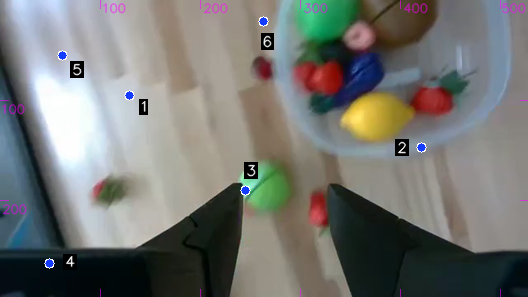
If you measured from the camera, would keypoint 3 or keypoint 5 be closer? keypoint 3
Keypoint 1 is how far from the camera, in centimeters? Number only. 33.0
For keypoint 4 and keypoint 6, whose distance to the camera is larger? keypoint 6
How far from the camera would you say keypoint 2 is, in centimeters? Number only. 25.5
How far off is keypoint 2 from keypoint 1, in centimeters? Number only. 33.5
